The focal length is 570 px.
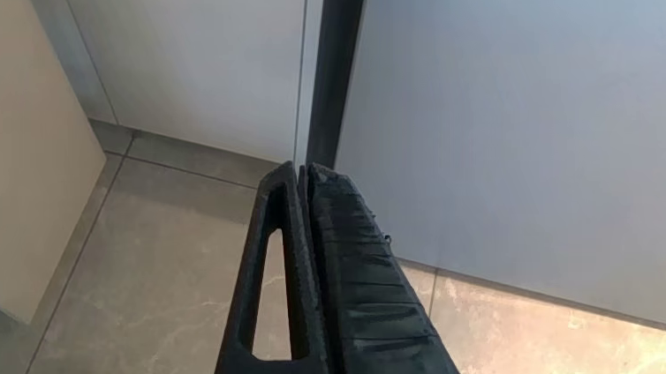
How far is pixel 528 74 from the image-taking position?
516 mm

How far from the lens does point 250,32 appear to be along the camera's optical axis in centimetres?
66.0

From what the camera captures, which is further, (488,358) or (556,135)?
(488,358)

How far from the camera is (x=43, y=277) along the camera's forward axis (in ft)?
2.668

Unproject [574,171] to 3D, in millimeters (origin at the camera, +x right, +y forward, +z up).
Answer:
(249, 628, 15)

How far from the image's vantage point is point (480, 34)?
48.9 cm

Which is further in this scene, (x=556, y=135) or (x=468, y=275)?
(x=468, y=275)

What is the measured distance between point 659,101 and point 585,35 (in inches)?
4.01

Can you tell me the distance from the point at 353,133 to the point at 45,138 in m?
0.423

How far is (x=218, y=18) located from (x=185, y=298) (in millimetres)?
450

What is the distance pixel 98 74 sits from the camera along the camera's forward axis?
811mm

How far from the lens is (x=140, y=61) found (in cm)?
75.7

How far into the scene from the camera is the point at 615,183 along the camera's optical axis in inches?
24.91

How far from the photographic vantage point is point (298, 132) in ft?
2.692

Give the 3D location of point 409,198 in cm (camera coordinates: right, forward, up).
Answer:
(9.6, 75.8, -1.6)

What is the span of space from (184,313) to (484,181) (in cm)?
49.5

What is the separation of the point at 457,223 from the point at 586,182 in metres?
0.188

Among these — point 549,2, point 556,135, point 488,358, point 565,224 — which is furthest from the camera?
point 488,358

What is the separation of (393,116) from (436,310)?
0.428 meters

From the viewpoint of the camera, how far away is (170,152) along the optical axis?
97.8 cm

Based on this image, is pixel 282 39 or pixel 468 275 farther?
pixel 468 275

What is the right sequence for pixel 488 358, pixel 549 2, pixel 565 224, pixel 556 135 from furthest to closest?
pixel 488 358 > pixel 565 224 > pixel 556 135 > pixel 549 2

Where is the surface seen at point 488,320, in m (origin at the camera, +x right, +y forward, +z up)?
(0.241, 0.928, -0.212)
